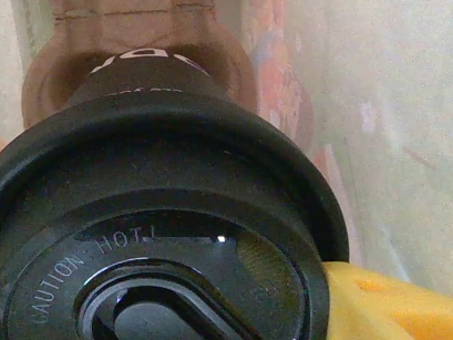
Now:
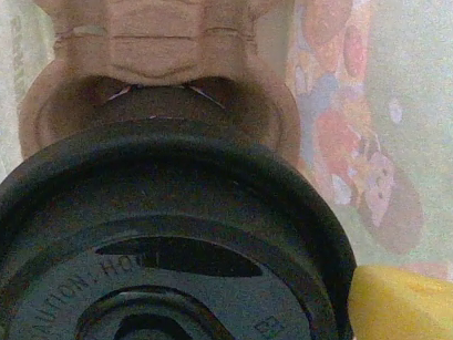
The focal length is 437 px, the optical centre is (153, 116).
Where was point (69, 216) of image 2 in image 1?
on the gripper
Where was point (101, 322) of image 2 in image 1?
moved
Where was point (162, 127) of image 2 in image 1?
moved
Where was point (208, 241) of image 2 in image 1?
moved
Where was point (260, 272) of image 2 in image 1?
moved
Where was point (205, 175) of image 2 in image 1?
moved
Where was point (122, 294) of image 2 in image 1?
moved
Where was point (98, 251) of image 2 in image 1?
moved
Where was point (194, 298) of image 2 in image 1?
moved
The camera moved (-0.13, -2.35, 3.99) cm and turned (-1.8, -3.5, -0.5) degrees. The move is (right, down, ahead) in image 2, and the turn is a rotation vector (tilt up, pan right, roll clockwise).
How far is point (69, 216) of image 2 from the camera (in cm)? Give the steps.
Same point in image 1: it moves with the camera, so can't triangulate
Depth by eye: about 8.4 cm
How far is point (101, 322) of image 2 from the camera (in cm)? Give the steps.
Same point in image 1: it moved, so can't triangulate
Depth by eye: about 8.4 cm
